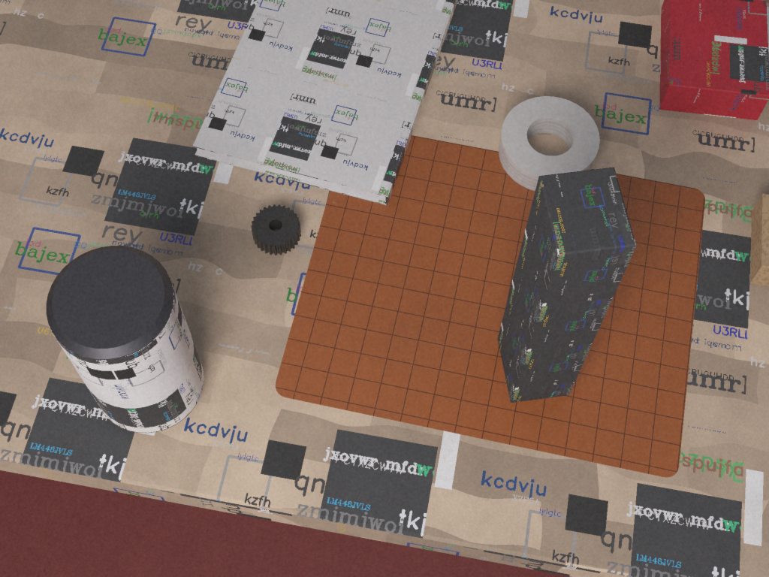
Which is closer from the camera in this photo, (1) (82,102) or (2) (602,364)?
(2) (602,364)

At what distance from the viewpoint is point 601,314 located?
56.0 cm

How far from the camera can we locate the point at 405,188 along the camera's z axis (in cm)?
73.3

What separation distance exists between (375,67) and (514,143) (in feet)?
0.382

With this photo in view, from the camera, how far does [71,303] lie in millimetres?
557

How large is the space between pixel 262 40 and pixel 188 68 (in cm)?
5.7

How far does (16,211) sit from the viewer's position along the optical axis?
72.2cm

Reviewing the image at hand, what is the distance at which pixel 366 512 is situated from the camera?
2.077 ft

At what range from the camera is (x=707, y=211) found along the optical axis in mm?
728

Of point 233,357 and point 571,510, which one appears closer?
point 571,510

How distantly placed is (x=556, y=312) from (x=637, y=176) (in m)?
0.227

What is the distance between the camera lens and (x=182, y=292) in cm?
69.6

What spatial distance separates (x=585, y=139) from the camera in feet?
2.392

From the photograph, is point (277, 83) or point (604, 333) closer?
point (604, 333)

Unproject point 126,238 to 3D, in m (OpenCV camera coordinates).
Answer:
(-0.171, -0.033, 0.714)

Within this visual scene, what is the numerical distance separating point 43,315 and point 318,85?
24.4 centimetres

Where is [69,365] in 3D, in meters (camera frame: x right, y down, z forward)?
(-0.197, 0.048, 0.673)

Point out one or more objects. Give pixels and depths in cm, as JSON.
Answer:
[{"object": "gear", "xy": [272, 222], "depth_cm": 71.0}, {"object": "can", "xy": [127, 337], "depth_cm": 54.8}]
